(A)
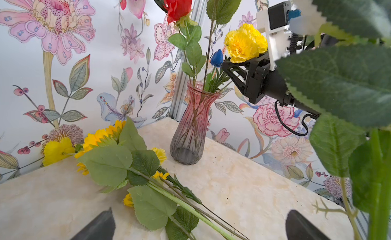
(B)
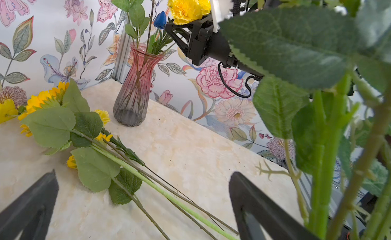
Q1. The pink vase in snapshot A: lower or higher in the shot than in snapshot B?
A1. lower

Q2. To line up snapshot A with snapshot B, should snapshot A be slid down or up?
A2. up

